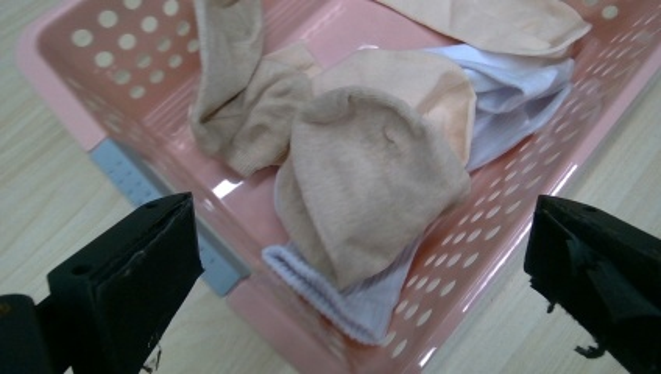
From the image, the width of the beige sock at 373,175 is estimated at 0.091 m.
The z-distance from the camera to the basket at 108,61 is 0.177 m.
